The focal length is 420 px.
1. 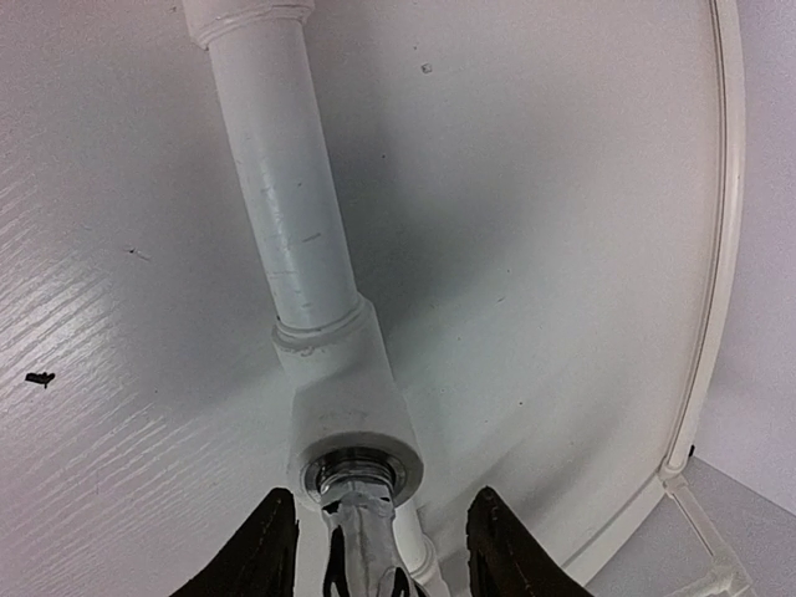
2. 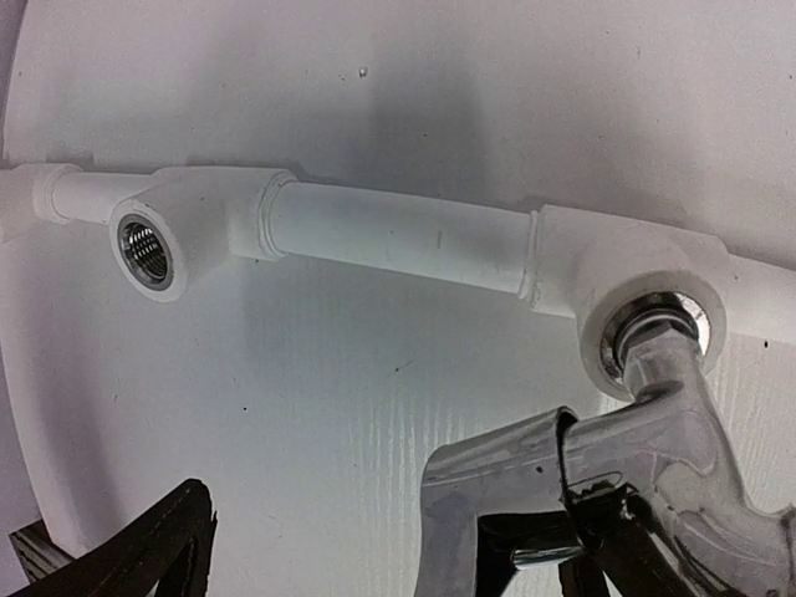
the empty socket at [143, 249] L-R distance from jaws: left by 81 mm
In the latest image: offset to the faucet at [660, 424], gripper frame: right by 48 mm, up by 39 mm, back by 16 mm
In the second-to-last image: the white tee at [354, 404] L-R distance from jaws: left by 9 mm
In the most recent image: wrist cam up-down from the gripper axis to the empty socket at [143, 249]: up by 46 mm
